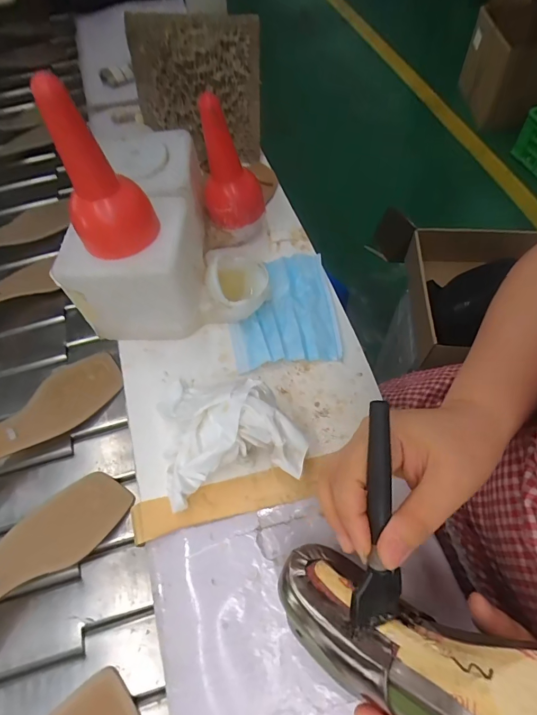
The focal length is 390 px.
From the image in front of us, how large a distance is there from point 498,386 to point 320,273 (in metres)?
0.255

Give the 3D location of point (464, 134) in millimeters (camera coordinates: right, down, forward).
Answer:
(609, -694, 1223)

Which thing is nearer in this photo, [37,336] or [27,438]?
[27,438]

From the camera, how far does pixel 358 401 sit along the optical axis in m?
0.395

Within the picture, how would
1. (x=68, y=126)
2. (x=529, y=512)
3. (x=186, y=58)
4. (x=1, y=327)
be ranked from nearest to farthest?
(x=529, y=512), (x=68, y=126), (x=186, y=58), (x=1, y=327)

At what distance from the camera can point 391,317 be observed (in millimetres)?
1253

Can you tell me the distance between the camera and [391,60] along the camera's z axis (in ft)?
4.688

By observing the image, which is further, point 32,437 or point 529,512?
point 32,437

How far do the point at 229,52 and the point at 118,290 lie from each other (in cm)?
34.5

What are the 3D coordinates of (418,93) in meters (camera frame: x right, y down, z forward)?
(0.509, -0.892, 1.337)

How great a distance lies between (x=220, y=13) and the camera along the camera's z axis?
46.4cm

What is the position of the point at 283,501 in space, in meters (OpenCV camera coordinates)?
(0.013, 0.130, 0.350)

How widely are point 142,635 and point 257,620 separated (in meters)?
0.121

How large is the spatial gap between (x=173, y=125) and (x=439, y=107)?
1.075m

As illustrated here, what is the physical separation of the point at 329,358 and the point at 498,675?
28.3cm

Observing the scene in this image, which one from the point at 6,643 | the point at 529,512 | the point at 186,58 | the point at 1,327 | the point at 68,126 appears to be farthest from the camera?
the point at 1,327

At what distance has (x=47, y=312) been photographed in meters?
0.569

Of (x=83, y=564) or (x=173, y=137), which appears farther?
(x=173, y=137)

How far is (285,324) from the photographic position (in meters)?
0.438

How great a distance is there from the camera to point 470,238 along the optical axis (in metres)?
0.757

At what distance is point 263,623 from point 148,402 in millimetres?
230

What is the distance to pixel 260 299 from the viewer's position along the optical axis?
43.4 centimetres

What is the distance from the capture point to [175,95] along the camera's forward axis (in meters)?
0.532
